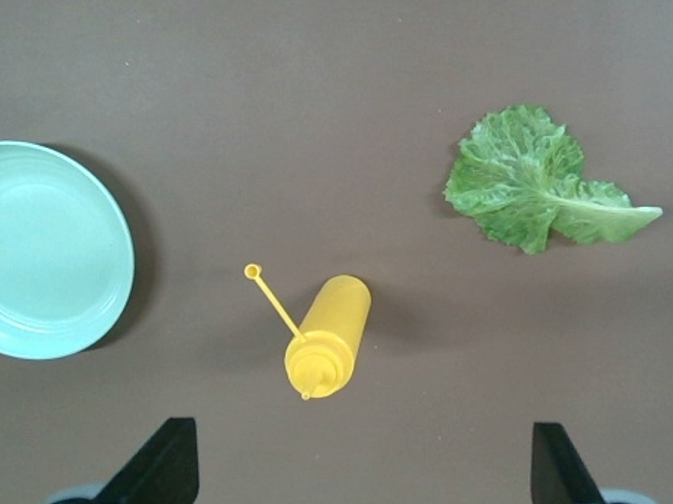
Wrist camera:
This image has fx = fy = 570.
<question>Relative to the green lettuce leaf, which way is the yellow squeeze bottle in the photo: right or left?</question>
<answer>left</answer>
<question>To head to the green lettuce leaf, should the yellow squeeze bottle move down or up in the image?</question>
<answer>up</answer>
